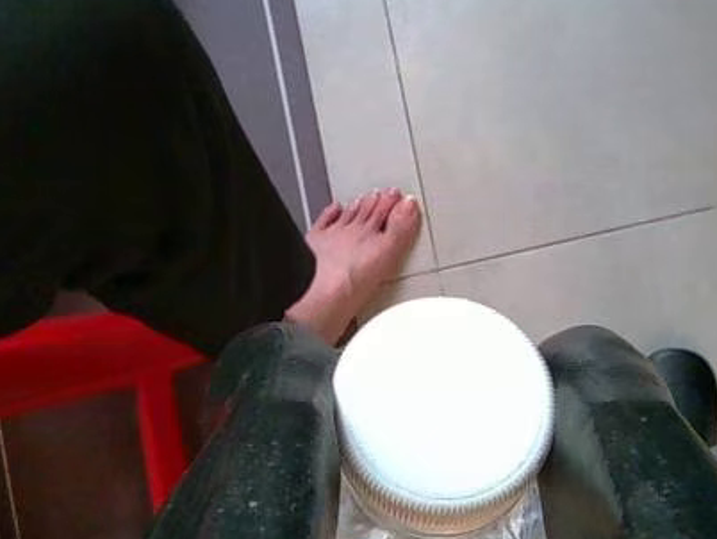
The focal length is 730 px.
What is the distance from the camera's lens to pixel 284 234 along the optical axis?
413 mm

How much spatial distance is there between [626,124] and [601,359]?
0.61 metres

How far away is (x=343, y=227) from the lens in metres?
0.68

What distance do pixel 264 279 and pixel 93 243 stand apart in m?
0.13

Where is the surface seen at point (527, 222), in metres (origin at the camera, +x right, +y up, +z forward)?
(0.155, 0.043, 0.662)

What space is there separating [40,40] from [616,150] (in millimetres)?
516

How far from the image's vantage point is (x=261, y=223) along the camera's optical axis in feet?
1.25

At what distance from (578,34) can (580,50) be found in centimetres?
1.5

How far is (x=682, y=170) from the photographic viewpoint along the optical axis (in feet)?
2.04

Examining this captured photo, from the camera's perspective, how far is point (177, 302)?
361 mm

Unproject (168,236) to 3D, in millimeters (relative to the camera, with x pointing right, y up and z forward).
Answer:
(-83, 14, 322)

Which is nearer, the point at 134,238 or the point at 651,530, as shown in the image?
the point at 651,530

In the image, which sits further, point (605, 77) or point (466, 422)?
point (605, 77)

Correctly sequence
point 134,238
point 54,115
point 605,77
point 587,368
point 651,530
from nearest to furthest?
point 651,530, point 587,368, point 54,115, point 134,238, point 605,77

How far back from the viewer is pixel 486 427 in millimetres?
82

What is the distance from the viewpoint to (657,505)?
0.191 feet

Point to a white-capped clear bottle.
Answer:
(445,420)

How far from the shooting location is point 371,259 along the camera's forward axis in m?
0.65
